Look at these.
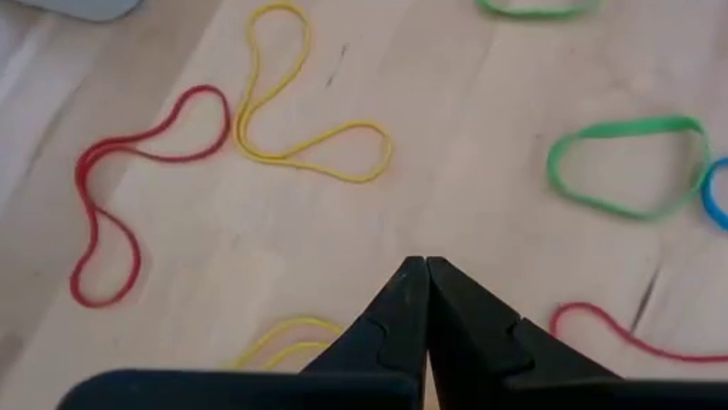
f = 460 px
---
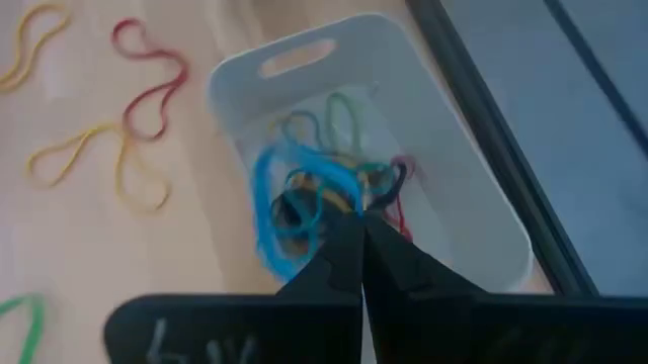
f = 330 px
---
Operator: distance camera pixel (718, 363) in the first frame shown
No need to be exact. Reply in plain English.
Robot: Pixel (718, 363) in the first frame shown sits about 179 millimeters away.
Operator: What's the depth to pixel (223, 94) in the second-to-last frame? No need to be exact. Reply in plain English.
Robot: Close to 228 millimeters.
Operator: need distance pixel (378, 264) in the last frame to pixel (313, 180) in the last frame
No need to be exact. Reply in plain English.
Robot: Just about 164 millimeters.
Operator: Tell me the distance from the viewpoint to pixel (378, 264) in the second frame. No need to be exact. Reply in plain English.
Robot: Approximately 78 millimeters.
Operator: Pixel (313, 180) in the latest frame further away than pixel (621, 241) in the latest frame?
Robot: No
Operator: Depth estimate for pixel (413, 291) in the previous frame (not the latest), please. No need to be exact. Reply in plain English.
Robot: 85 millimeters, roughly.
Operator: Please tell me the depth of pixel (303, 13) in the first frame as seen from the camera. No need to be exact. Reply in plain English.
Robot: I'd say 235 millimeters.
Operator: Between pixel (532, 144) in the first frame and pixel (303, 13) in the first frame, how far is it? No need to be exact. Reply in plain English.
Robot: That's roughly 132 millimeters.
